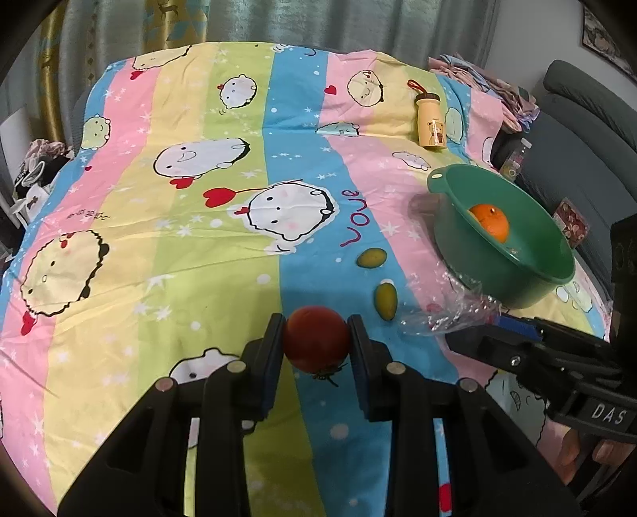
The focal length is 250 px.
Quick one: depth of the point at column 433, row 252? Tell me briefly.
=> Roughly 25.6 cm from the viewpoint.
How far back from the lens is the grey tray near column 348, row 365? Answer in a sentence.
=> I don't see a grey tray.
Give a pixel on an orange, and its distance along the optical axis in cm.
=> column 489, row 217, 24.3 cm
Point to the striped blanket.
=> column 199, row 278
